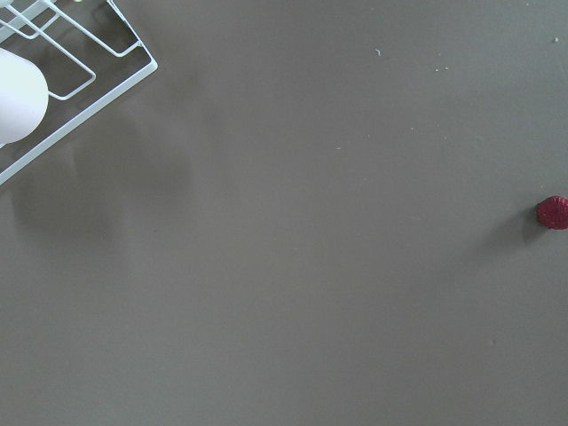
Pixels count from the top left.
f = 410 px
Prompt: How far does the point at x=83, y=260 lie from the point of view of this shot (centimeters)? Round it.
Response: 42 centimeters

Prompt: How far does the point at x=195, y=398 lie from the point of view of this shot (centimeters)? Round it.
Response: 40 centimeters

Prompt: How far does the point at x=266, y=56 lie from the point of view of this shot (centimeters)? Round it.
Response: 42 centimeters

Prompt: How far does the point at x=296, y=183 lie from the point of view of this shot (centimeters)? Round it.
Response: 41 centimeters

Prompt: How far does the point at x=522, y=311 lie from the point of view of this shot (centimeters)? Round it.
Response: 39 centimeters

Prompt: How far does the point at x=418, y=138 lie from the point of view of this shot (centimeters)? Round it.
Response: 41 centimeters

